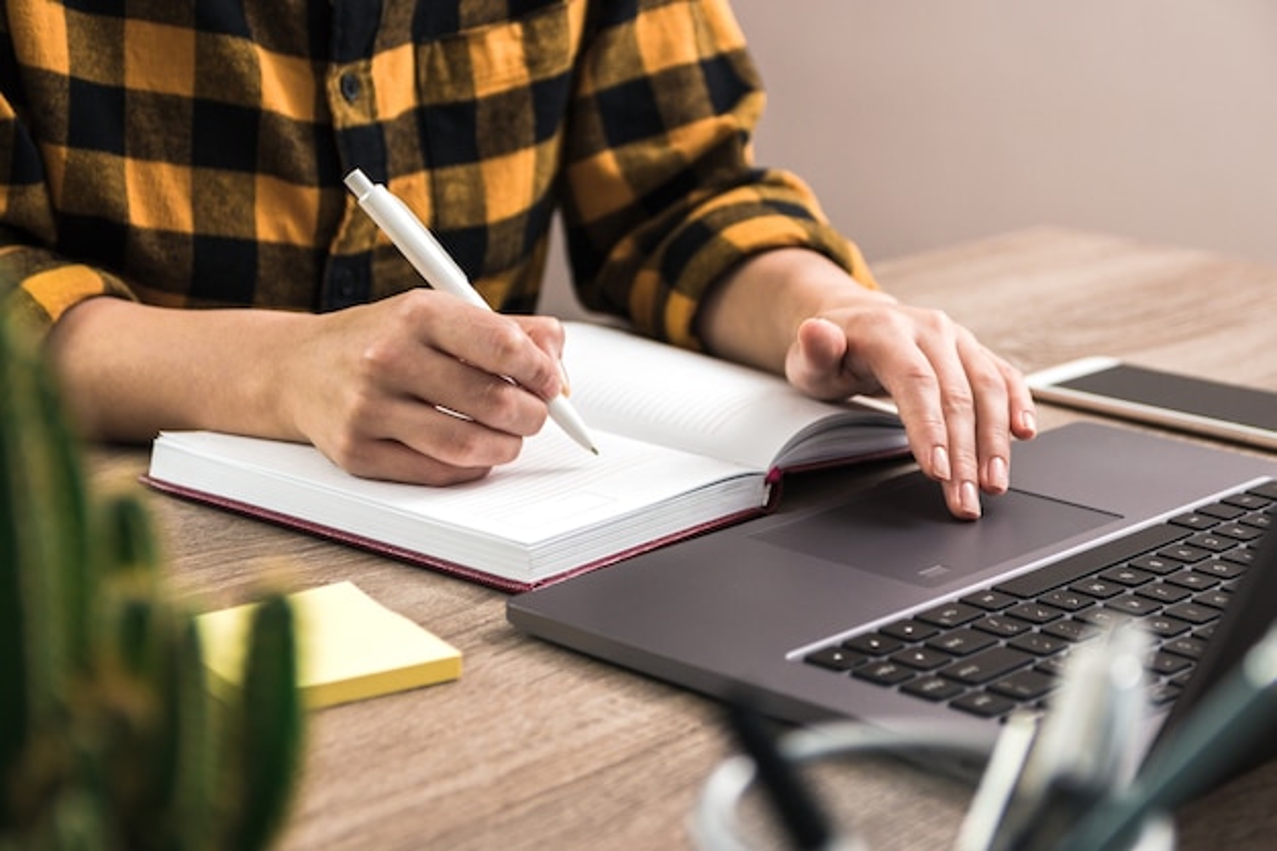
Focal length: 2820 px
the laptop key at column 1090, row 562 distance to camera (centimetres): 90.7
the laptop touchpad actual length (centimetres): 12.0
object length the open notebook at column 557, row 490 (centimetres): 26.0
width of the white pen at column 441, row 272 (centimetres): 1.1
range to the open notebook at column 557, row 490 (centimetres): 95.8
